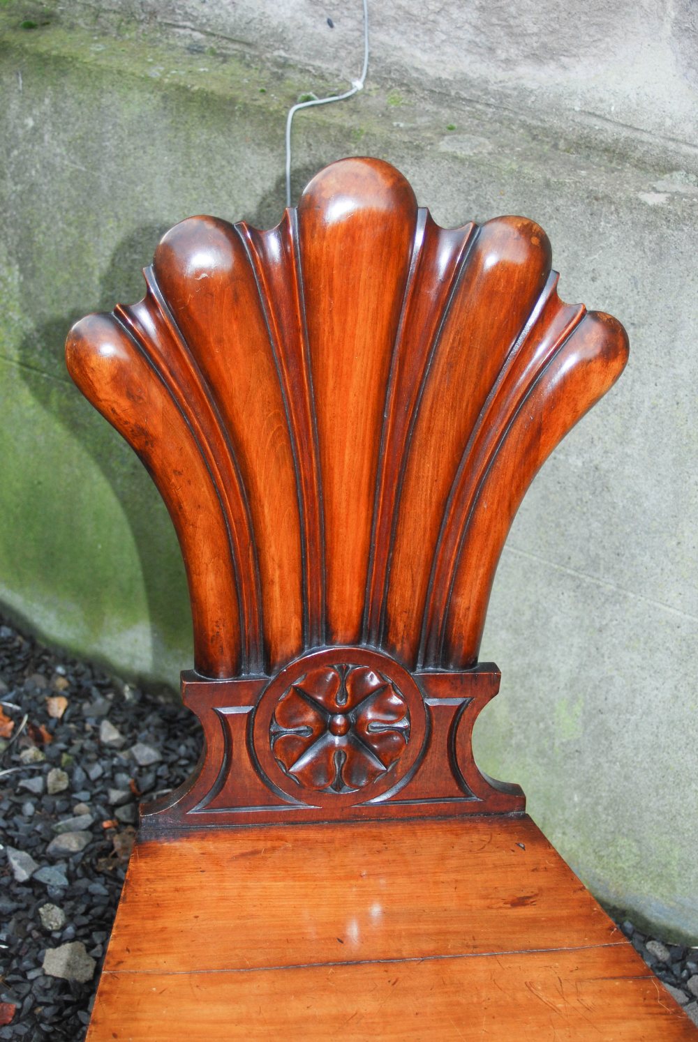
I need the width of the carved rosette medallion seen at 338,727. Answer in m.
It's about 0.130 m across.
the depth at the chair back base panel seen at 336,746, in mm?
The chair back base panel seen at 336,746 sits about 1171 mm away.
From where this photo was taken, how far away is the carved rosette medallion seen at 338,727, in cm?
116.7 cm or so.
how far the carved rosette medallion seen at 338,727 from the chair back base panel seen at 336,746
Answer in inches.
They're about 0.6 in apart.
